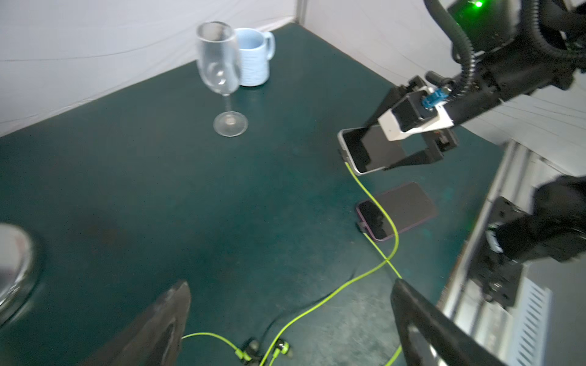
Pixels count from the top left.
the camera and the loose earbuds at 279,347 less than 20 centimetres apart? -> no
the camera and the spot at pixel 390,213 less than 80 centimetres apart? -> yes
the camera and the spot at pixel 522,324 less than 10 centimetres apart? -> no
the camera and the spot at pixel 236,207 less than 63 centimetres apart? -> yes
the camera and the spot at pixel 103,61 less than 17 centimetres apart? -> no
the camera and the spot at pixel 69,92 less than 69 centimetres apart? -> yes
